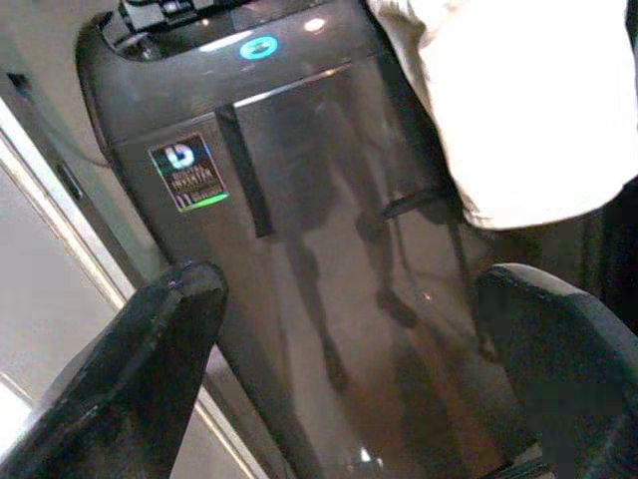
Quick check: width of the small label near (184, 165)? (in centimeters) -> 4.5 cm, roughly.
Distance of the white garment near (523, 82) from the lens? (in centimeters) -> I'd estimate 30.5 cm.
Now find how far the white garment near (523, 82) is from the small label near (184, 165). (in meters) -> My estimate is 0.276 m.
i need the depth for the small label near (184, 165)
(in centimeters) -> 34.5 cm or so.
